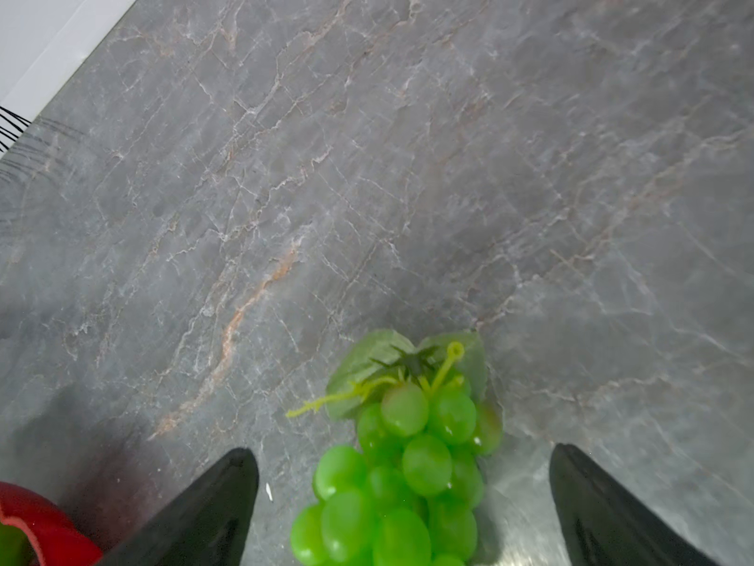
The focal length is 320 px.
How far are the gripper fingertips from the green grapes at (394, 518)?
1.9 cm
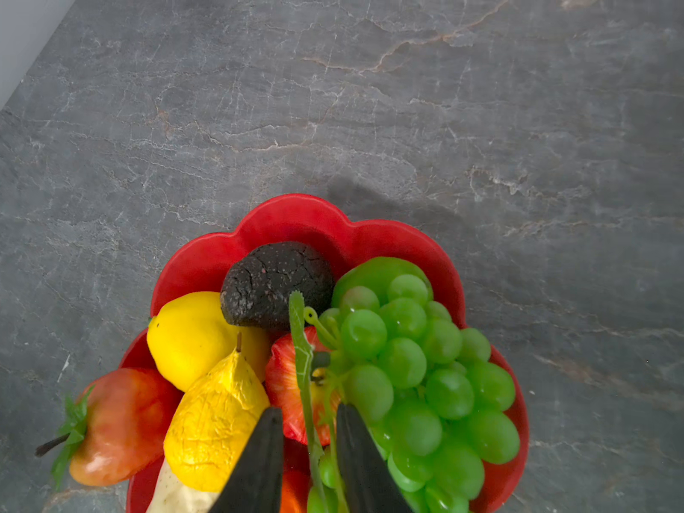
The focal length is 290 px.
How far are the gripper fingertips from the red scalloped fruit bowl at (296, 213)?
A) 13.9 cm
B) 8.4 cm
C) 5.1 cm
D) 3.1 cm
A
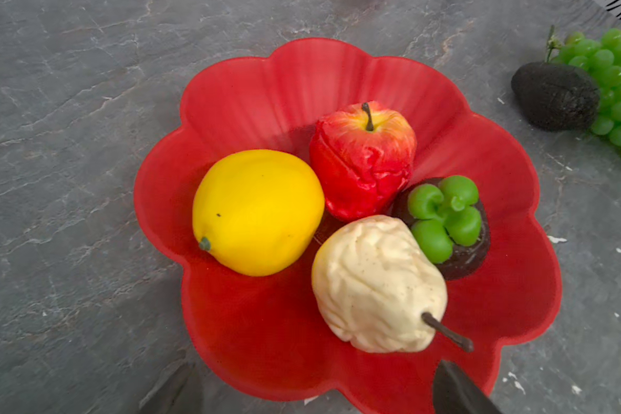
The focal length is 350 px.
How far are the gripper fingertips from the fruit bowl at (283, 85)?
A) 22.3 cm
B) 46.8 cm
A
